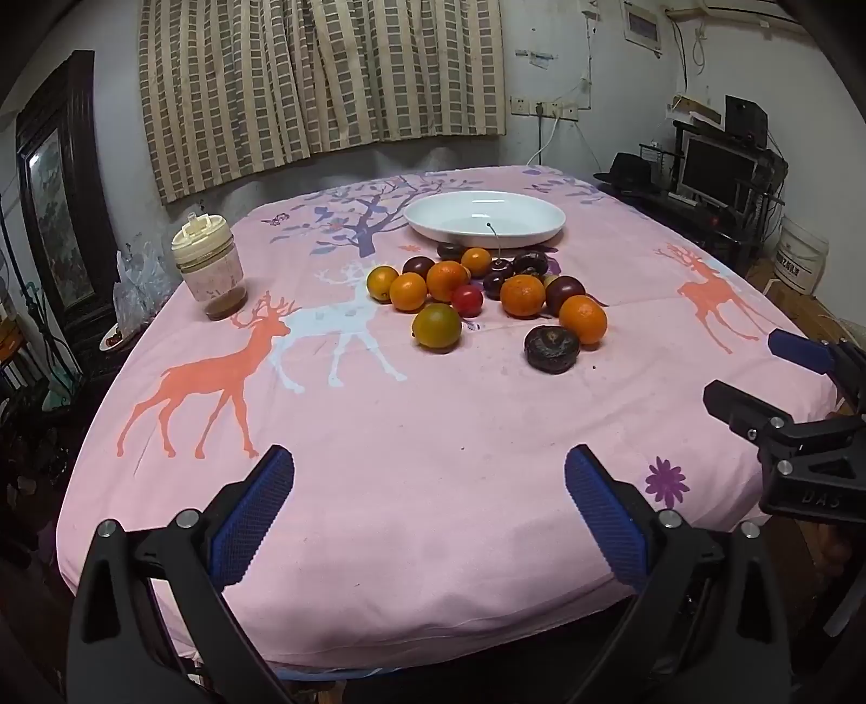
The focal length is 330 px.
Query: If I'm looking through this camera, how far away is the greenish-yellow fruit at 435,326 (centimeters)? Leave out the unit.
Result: 27.3
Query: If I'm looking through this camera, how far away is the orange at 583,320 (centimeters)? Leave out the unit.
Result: 25.7
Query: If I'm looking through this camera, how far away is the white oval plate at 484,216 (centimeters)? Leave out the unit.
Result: 54.1
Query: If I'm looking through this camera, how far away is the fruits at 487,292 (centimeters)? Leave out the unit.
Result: 34.2
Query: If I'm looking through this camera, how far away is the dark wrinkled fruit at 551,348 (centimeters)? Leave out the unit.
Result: 24.9
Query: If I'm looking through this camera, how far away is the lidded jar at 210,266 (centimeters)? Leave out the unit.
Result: 32.1
